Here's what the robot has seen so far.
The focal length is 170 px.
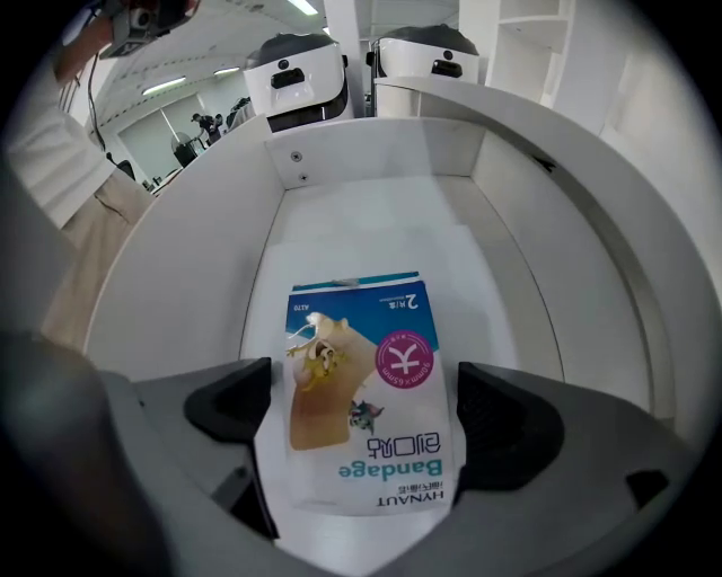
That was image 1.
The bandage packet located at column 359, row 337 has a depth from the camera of 0.090 metres.
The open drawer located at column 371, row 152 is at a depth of 0.190 metres.
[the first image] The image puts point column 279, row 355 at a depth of 0.112 metres.
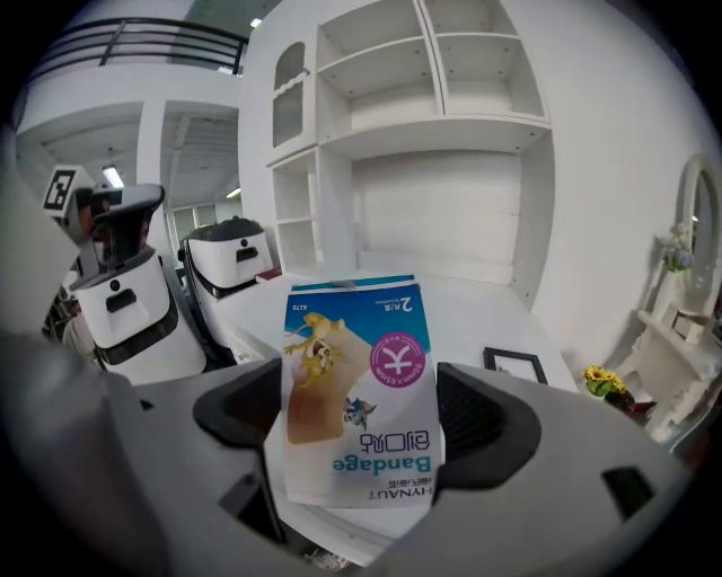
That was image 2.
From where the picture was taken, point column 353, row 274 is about 0.764 metres away.
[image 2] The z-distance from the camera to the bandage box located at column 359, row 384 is 0.072 metres.
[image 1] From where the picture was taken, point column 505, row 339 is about 0.101 metres away.
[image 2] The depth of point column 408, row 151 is 0.559 metres.
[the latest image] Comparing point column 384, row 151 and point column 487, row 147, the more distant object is point column 384, row 151.
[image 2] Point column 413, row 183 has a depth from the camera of 0.636 metres.
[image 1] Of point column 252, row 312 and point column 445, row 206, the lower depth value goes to point column 252, row 312.
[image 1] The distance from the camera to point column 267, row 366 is 0.075 metres.
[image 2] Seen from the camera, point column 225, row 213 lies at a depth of 5.132 metres.
